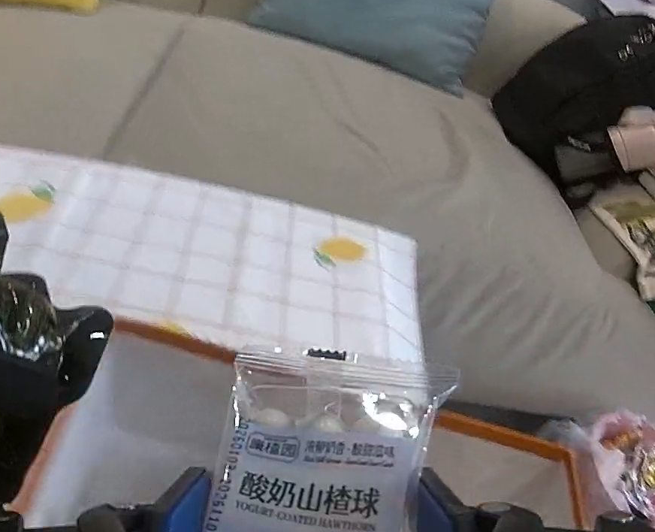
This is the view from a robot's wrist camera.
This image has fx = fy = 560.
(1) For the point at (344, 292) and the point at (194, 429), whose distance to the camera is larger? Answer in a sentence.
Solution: As for the point at (344, 292) and the point at (194, 429), the farther away is the point at (344, 292).
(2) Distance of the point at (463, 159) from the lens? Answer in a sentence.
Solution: The image puts the point at (463, 159) at a depth of 83.5 centimeters.
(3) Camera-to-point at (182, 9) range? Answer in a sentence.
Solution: The distance from the camera to the point at (182, 9) is 113.3 centimeters.
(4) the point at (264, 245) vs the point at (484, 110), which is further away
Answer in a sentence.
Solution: Of the point at (264, 245) and the point at (484, 110), the camera is farther from the point at (484, 110).
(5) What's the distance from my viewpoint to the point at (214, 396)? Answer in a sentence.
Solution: The distance between the lens and the point at (214, 396) is 32.2 centimeters.
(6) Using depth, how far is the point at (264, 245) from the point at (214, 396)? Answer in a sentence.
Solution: The point at (214, 396) lies at a distance from the point at (264, 245) of about 26.7 centimeters.
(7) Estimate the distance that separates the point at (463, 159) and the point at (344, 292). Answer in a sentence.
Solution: The 3D distance between the point at (463, 159) and the point at (344, 292) comes to 39.1 centimeters.
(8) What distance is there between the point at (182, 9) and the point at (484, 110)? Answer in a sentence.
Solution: The Euclidean distance from the point at (182, 9) to the point at (484, 110) measures 67.8 centimeters.
